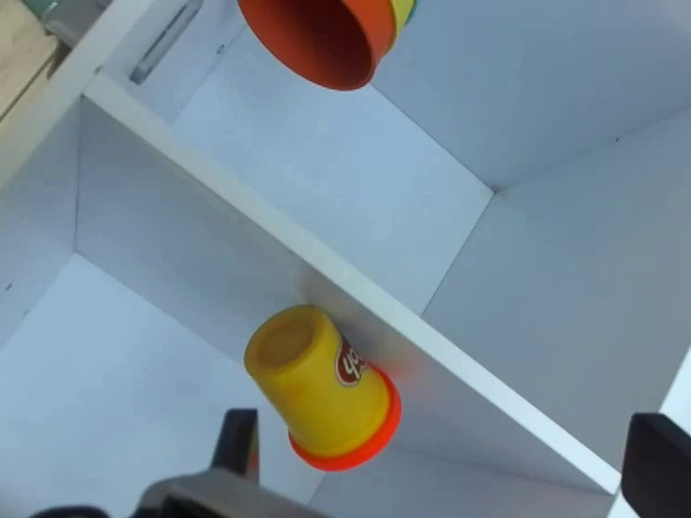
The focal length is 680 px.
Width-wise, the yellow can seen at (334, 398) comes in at 4.0 cm.
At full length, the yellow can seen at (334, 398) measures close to 6.9 cm.
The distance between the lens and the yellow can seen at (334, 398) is 26.3 cm.
